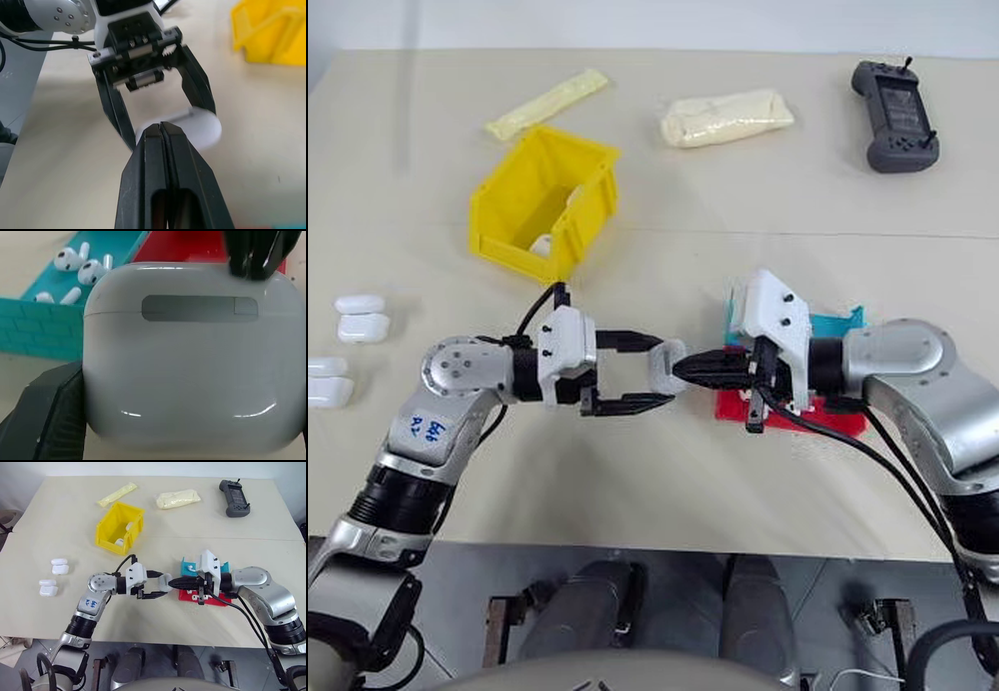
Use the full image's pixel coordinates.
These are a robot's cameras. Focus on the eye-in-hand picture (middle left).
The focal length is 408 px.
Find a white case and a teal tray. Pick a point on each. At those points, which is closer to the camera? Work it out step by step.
White case: pixel (195, 358), depth ≈ 8.8 cm
Teal tray: pixel (69, 276), depth ≈ 27.2 cm
Compare the depths: 8.8 < 27.2
Closer to the camera: white case
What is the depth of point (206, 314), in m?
0.089
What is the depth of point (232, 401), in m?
0.086
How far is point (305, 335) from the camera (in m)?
0.091
